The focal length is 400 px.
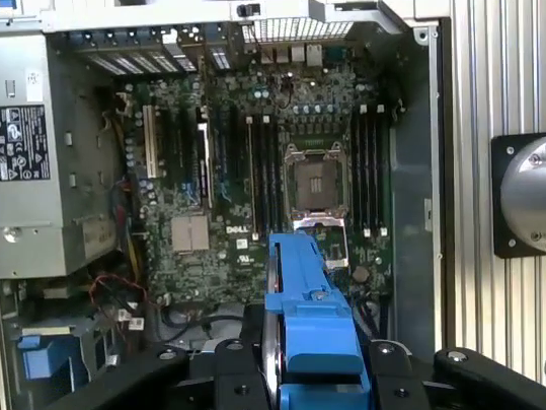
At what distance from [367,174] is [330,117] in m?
0.082

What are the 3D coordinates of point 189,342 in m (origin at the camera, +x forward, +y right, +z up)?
(0.514, -0.107, -0.177)

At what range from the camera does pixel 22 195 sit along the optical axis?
0.340 meters

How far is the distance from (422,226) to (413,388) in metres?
0.327

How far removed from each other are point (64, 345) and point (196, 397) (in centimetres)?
35.9

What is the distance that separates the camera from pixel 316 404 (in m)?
0.093

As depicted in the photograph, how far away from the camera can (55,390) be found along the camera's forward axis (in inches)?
16.94

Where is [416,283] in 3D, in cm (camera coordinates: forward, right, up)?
(41.1, 14.8, -8.1)

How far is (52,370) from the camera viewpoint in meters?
0.372

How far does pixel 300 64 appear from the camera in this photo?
465mm

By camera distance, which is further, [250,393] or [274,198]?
[274,198]

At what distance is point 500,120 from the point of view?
20.00 inches

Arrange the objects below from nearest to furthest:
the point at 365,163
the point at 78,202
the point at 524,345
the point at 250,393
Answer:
1. the point at 250,393
2. the point at 78,202
3. the point at 365,163
4. the point at 524,345

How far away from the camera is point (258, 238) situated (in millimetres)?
493

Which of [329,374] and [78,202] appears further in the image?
[78,202]

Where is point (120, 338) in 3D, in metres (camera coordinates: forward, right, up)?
(0.442, -0.171, -0.148)

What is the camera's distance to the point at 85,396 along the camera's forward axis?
8.3cm

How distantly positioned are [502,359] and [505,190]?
0.761 ft

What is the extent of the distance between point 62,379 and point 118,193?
0.214m

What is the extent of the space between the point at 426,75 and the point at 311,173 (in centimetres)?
18.3

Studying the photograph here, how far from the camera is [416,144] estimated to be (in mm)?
390

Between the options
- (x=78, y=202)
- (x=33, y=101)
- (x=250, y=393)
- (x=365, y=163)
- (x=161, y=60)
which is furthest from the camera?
(x=365, y=163)

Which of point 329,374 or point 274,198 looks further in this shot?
point 274,198
